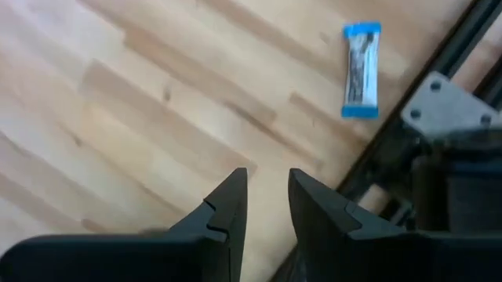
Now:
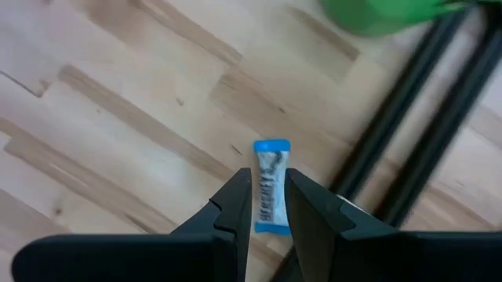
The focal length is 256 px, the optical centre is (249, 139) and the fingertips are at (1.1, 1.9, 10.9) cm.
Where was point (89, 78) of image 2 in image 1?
out of view
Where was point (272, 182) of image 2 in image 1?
[363, 64]
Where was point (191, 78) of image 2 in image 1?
out of view
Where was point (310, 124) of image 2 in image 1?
[402, 6]
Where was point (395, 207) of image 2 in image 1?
[497, 86]
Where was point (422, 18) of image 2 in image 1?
out of view
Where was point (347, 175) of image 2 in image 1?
[442, 55]
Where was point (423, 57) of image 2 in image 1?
out of view
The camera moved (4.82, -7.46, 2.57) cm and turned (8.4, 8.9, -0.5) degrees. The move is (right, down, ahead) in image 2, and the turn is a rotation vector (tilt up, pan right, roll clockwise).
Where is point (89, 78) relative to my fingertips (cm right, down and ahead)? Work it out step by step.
Same point in image 1: out of view, so can't triangulate
Estimated depth: about 24.0 cm
Right of the camera: about -15.3 cm
Down from the camera: about -5.7 cm
From the fingertips = (right, down, depth) - fingertips = (-15.3, -5.7, 24.0) - (1.1, 1.9, 10.9) = (-16.4, -7.6, 13.1) cm
Between the fingers? no
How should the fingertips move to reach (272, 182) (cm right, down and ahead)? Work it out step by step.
Same point in image 1: (363, 64)
Lens distortion: small
Corrected for the turn = (363, 64) rotated by (-8.4, -8.9, 0.5) degrees = (316, 107)
Disparity in y = 107 - 182 = -75 px
Pixels from centre = 107 - 139 = -32 px
Depth = (focal length * move down - pixels from centre * move ahead) / disparity = (256 * (-7.46) - (-32) * 2.57) / (-75) = (-1909.76 - (-82.24)) / (-75) = -1827.52 / (-75) = 24.4 cm
Right of the camera = (x - centre x) * depth / focal length = (272 - 249) * 24.4 / 256 = 2.2 cm
Down from the camera = (y - centre y) * depth / focal length = (182 - 139) * 24.4 / 256 = 4.1 cm
From the fingertips = (right, down, depth) - fingertips = (2.2, 4.1, 24.4) - (1.1, 1.9, 10.9) = (1.1, 2.2, 13.5) cm
Between the fingers? no
